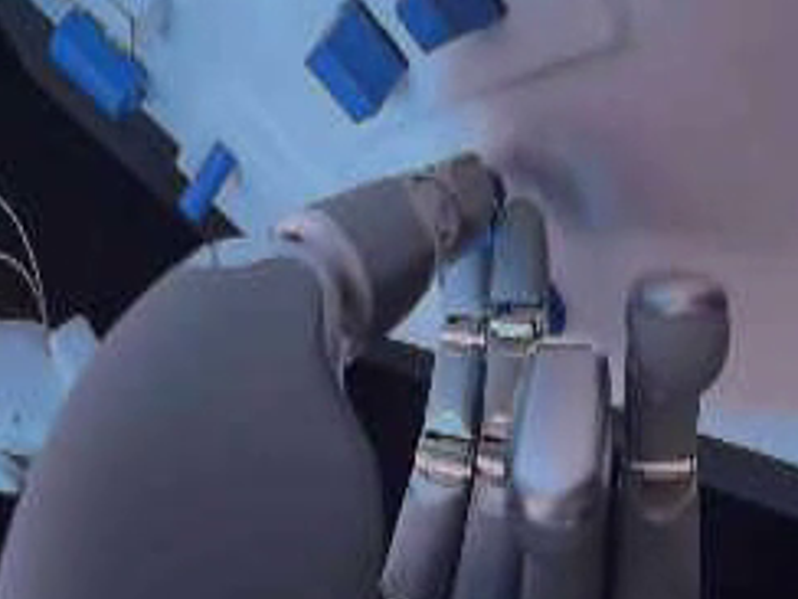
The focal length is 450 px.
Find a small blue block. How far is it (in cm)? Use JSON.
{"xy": [354, 60], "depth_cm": 10.3}
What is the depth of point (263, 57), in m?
0.160
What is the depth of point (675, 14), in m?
0.063
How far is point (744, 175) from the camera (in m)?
0.076
